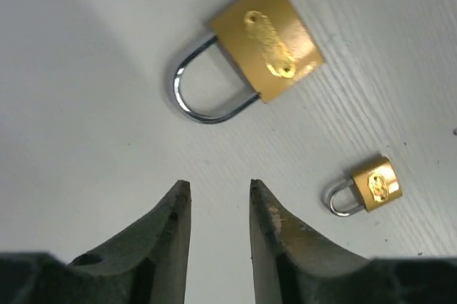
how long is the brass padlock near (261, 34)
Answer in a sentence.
The estimate for the length of the brass padlock near (261, 34) is 0.100 m.
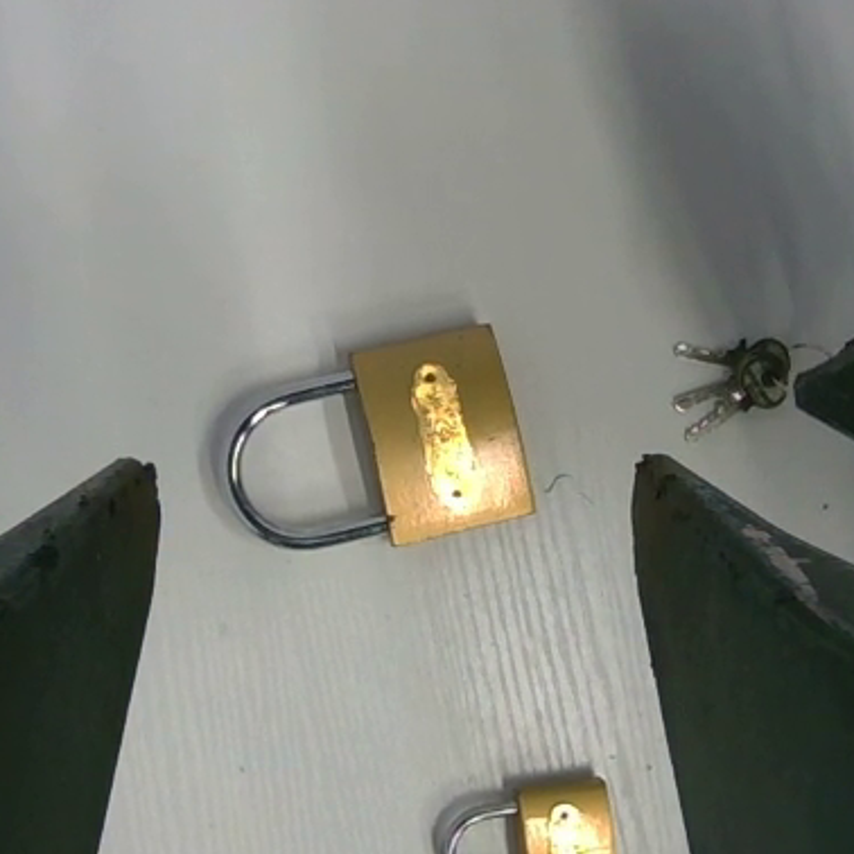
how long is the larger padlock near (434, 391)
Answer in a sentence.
The estimate for the length of the larger padlock near (434, 391) is 0.100 m.
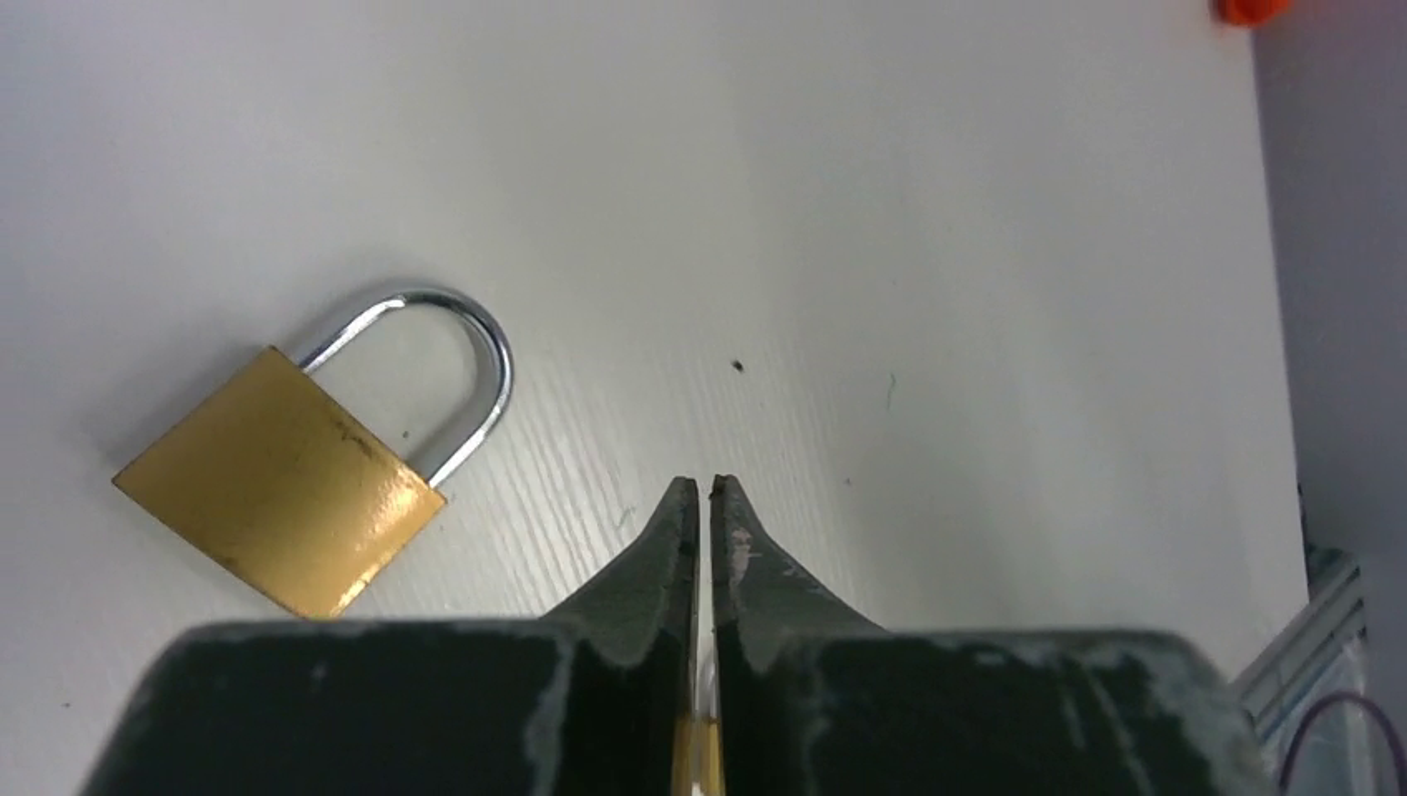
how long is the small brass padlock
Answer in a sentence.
The estimate for the length of the small brass padlock is 0.100 m.
